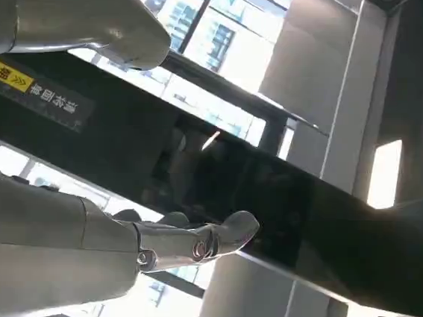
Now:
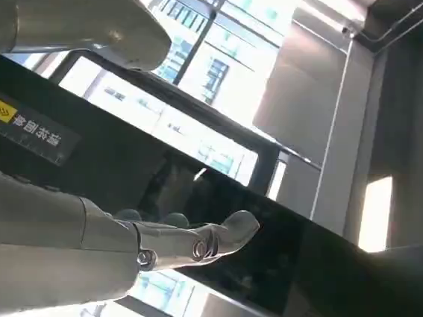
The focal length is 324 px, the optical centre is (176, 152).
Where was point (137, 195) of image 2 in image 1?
[150, 163]
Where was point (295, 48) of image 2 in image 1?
[302, 10]
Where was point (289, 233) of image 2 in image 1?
[299, 192]
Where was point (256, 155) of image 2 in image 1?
[264, 122]
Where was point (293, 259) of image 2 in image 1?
[303, 216]
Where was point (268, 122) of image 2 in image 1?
[275, 89]
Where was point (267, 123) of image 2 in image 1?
[274, 90]
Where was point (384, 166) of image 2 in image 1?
[394, 130]
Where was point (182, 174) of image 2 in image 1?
[195, 138]
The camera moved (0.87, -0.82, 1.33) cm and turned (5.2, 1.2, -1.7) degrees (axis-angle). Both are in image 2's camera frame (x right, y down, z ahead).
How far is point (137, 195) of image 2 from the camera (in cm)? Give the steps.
In image 1: (150, 163)
Lens distortion: small
Without the rotation = (150, 163) rotated by (-5.2, -1.2, 1.7) degrees = (142, 192)
Shift in x = 142 - 137 = 5 px, too small to triangulate
Depth ≈ 41.7 cm
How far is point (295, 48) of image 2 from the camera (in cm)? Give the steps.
In image 1: (302, 10)
Lens distortion: small
Without the rotation = (302, 10) rotated by (-5.2, -1.2, 1.7) degrees = (294, 48)
Shift in x = 294 - 295 = -1 px, too small to triangulate
Depth ≈ 342.6 cm
